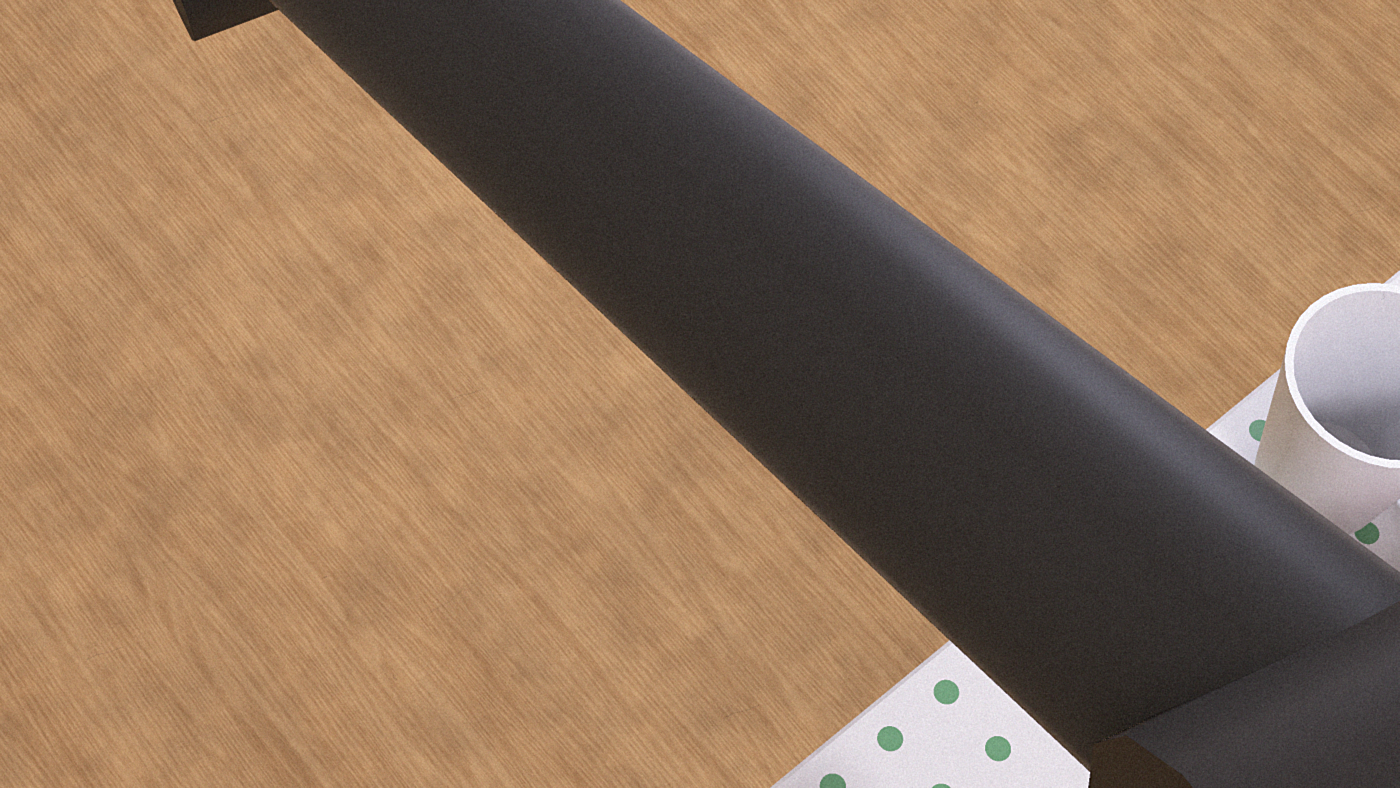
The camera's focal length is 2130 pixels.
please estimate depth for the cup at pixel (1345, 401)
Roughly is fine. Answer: about 86 cm
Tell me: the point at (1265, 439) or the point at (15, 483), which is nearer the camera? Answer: the point at (1265, 439)
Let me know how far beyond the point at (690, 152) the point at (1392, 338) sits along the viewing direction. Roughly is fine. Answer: about 40 cm
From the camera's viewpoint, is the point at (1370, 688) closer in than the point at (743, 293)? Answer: yep
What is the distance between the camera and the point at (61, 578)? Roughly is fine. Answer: about 181 cm
